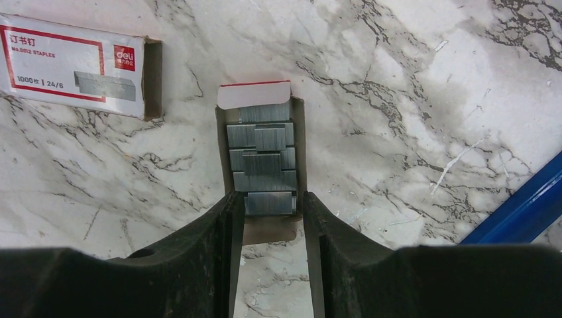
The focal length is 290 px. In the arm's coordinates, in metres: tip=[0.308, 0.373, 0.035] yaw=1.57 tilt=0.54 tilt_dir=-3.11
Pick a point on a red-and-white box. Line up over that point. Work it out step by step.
Red-and-white box: at (75, 66)
Going straight down, the gripper lands at: (273, 192)
Error right in the picture ≈ -0.088 m
Error up in the picture ≈ 0.066 m
Picture right, in the arm's axes = (cos(yaw), sin(yaw)) = (cos(1.57), sin(1.57)) = (0.001, 1.000)
Picture up, in the arm's axes = (-sin(yaw), cos(yaw)) = (-1.000, 0.001)
Move = error right × picture right + error up × picture up = -0.088 × (0.001, 1.000) + 0.066 × (-1.000, 0.001) = (-0.066, -0.088) m
New position = tip + move = (0.308, 0.373) + (-0.066, -0.088) = (0.242, 0.285) m
Distance to move = √((-0.066)² + (-0.088)²) = 0.110 m
Lined up to begin with (within 0.02 m)? 0.110 ≥ 0.02, so no
